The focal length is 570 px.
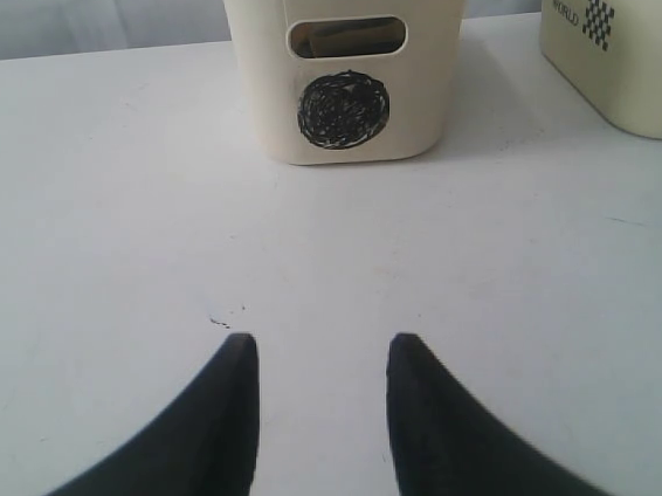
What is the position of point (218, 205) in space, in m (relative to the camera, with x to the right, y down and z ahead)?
(-0.078, -0.029, 0.393)

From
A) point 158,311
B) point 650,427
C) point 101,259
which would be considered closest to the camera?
point 650,427

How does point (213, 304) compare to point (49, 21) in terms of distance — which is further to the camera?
point (49, 21)

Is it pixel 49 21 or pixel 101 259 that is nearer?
pixel 101 259

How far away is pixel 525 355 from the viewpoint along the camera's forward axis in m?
0.278

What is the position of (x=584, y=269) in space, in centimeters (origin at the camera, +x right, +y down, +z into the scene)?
(13.8, 1.2, 32.2)

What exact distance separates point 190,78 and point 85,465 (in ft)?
1.851

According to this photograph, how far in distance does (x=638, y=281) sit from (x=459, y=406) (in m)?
0.266

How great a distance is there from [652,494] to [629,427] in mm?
29

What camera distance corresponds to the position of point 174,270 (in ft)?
1.115

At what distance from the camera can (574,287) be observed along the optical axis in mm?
312

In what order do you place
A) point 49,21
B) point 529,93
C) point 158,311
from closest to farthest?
point 158,311
point 529,93
point 49,21

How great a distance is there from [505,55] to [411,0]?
0.285m

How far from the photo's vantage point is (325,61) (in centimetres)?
34.8

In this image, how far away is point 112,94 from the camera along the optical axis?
563 mm

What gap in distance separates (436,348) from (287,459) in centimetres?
15.4

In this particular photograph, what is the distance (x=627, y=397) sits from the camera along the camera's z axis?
0.847ft

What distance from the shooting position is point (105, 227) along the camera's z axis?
378 mm

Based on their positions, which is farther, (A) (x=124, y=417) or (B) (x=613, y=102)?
(B) (x=613, y=102)

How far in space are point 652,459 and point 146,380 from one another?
218 mm

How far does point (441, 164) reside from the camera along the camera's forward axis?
0.417m

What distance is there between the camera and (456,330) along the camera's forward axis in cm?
29.2

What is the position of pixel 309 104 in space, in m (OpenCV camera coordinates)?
(-0.014, -0.094, 0.372)
